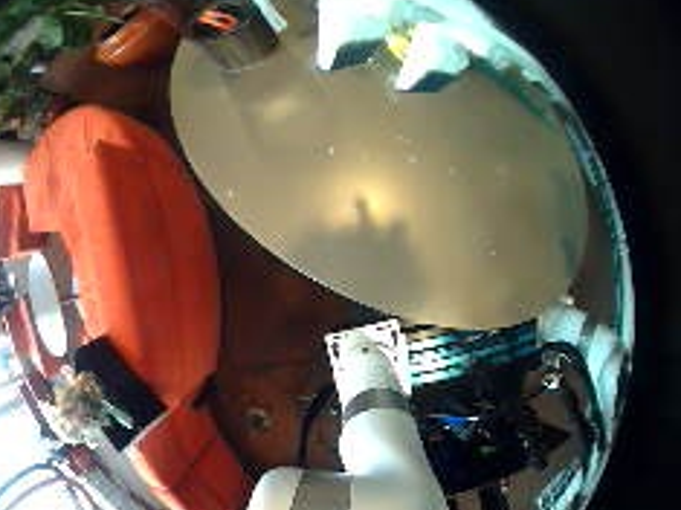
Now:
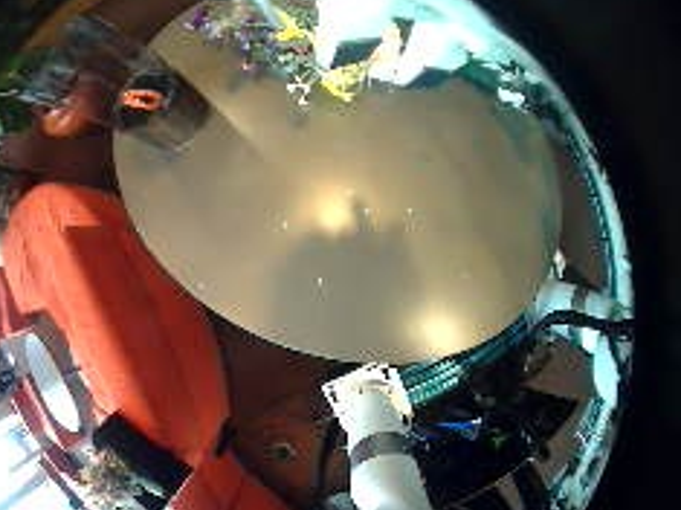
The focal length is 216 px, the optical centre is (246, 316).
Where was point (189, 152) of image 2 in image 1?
[247, 76]
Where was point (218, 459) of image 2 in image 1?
[194, 411]
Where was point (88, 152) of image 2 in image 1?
[133, 84]
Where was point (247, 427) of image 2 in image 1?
[228, 387]
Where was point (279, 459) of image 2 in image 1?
[252, 427]
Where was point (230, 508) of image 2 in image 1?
[194, 463]
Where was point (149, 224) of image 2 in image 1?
[193, 139]
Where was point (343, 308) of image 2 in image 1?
[371, 247]
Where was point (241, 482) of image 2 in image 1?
[210, 441]
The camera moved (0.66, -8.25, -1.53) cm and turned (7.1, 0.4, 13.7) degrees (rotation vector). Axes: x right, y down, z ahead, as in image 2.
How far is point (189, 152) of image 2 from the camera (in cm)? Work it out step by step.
Same point in image 1: (247, 76)
Lens distortion: too large to triangulate
Depth ≈ 28.5 cm
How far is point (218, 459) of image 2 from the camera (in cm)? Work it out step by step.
Same point in image 1: (194, 411)
Lens distortion: too large to triangulate
Depth ≈ 121.5 cm
